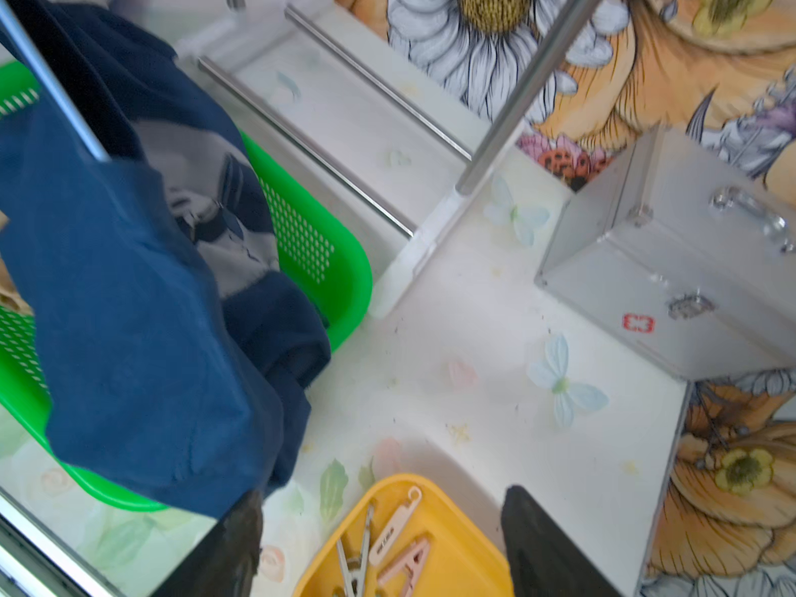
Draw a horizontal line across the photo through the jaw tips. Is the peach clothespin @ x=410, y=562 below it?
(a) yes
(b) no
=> (a) yes
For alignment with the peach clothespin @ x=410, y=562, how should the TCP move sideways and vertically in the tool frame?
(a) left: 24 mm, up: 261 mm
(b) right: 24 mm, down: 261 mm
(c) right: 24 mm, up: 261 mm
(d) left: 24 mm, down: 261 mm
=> (b) right: 24 mm, down: 261 mm
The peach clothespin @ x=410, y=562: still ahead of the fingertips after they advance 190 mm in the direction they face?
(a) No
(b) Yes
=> (a) No
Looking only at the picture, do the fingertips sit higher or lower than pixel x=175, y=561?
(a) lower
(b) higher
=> (b) higher
